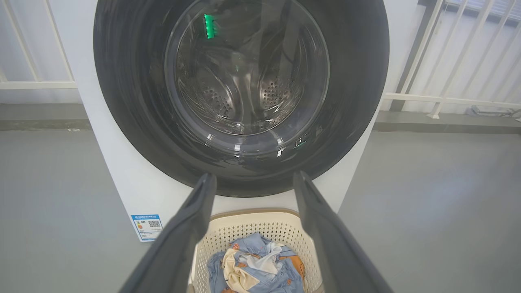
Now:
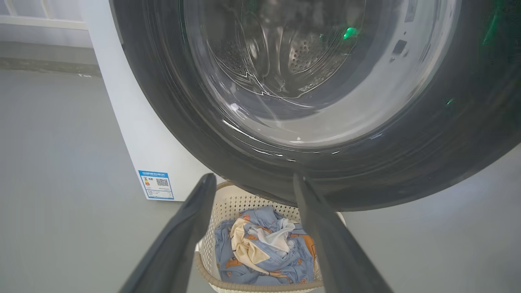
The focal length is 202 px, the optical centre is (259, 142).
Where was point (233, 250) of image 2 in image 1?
[226, 279]
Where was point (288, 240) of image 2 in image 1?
[276, 262]
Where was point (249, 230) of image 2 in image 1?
[239, 258]
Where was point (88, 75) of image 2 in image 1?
[77, 129]
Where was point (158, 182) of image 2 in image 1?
[150, 224]
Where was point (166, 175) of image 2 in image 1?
[157, 216]
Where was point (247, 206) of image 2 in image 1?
[236, 235]
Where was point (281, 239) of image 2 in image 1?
[269, 262]
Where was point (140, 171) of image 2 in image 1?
[132, 216]
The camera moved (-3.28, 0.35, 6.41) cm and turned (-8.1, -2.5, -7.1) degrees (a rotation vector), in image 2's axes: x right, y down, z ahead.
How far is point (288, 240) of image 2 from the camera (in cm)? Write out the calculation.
Same point in image 1: (276, 262)
Lens distortion: small
Corrected for the turn = (276, 262) rotated by (8.1, 2.5, 7.1) degrees = (271, 228)
Disparity in x = 271 - 288 = -17 px
Pixels from centre = 271 - 259 = 12 px
Depth = (focal length * move right - pixels from centre * move ahead) / disparity = (202 * (-3.28) - 12 * 6.41) / (-17) = (-662.56 - 76.92) / (-17) = -739.48 / (-17) = 43.5 cm
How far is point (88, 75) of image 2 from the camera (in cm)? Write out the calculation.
Same point in image 1: (77, 129)
Lens distortion: small
Corrected for the turn = (77, 129) rotated by (8.1, 2.5, 7.1) degrees = (92, 79)
Disparity in x = 92 - 88 = 4 px, too small to triangulate
Depth by eye ~ 103.3 cm
